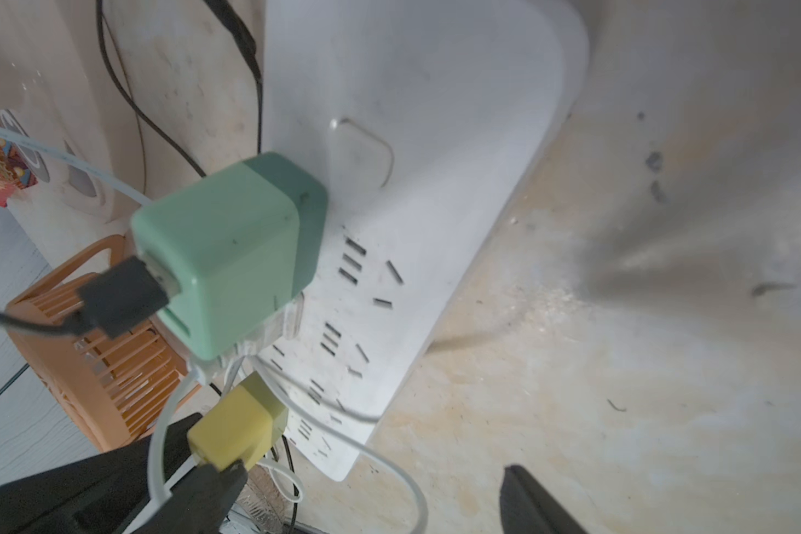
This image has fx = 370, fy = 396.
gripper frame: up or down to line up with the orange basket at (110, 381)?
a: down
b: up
a
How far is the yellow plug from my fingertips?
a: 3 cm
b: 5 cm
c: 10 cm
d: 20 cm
c
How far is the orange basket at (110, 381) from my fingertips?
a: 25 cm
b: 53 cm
a
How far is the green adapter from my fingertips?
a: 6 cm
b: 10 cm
a
